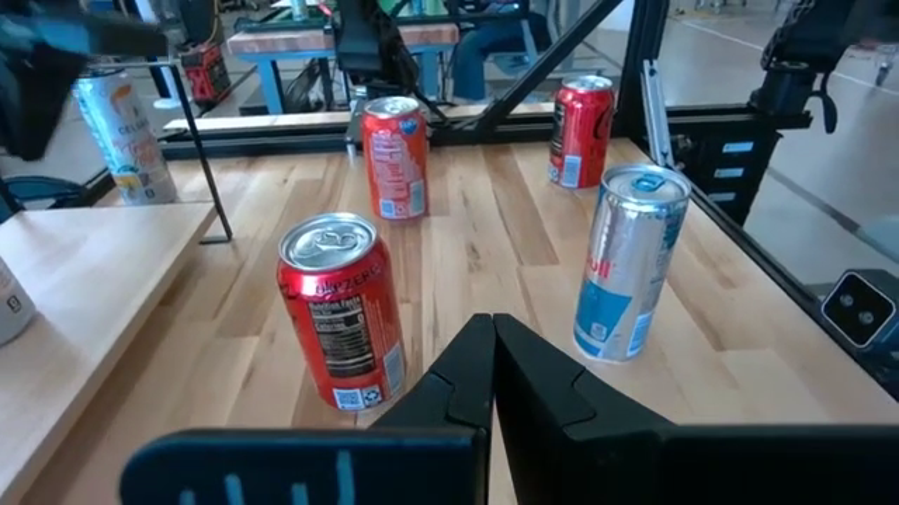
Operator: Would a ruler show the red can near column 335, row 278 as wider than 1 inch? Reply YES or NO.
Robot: YES
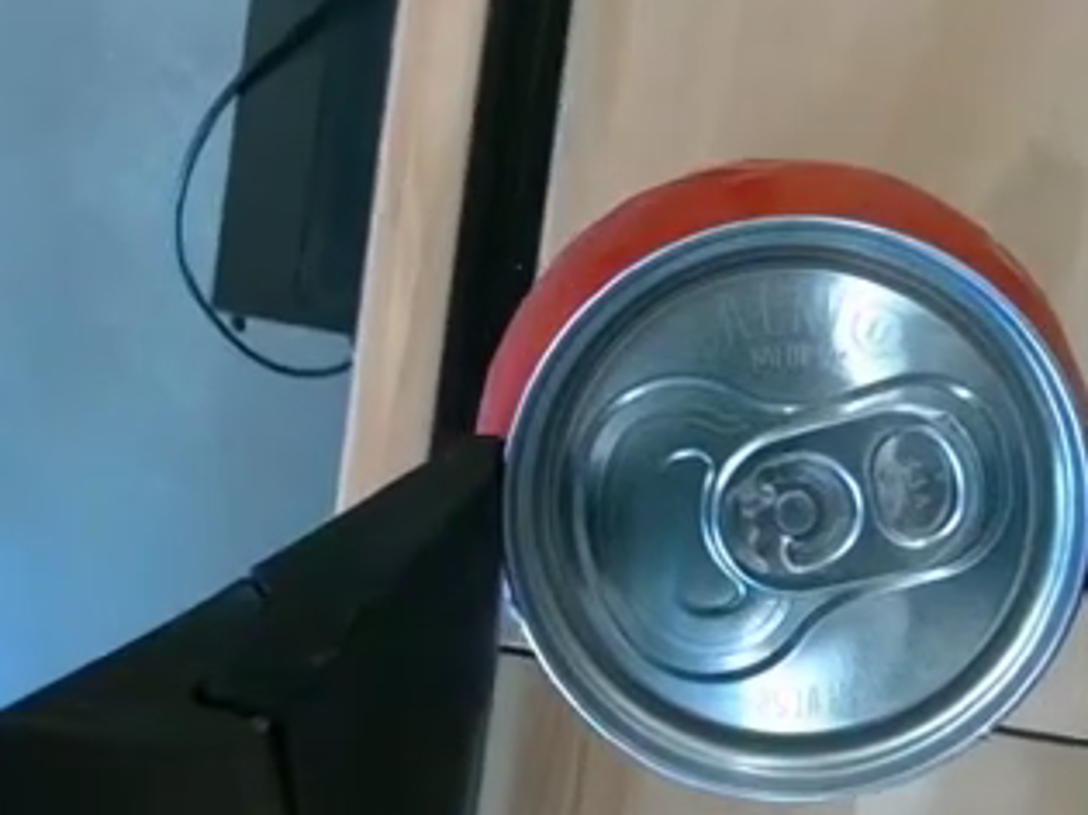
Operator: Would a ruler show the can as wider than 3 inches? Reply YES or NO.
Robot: NO
